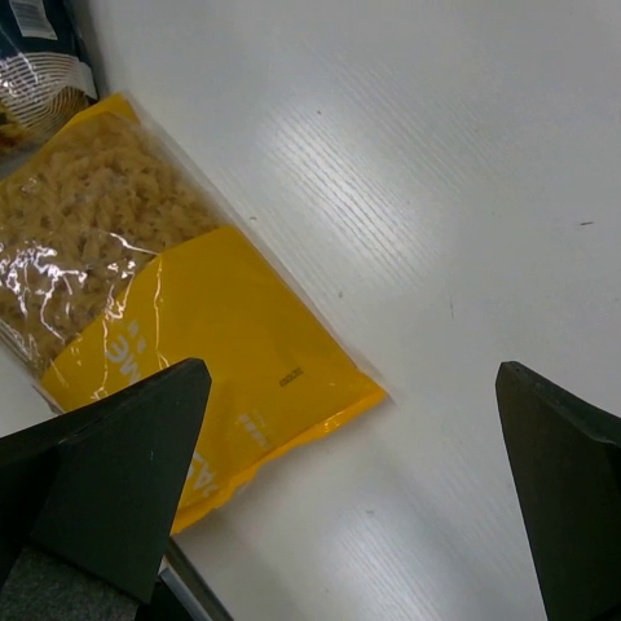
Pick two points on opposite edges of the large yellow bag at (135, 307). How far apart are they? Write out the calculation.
Actual size ≈ 23.8 cm
Endpoints: (16, 172), (269, 459)
Apparent size = √((269 − 16)² + (459 − 172)²) = 383 px
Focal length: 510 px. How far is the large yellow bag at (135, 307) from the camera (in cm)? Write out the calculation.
Depth = focal length × actual size ÷ apparent size = 510 × 23.8 ÷ 383 = 31.7 cm
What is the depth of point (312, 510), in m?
0.329
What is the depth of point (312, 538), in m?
0.328
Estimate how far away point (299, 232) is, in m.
0.338
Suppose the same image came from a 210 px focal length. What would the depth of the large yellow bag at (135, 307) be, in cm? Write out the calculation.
Depth = focal length × actual size ÷ apparent size = 210 × 23.8 ÷ 383 = 13.0 cm
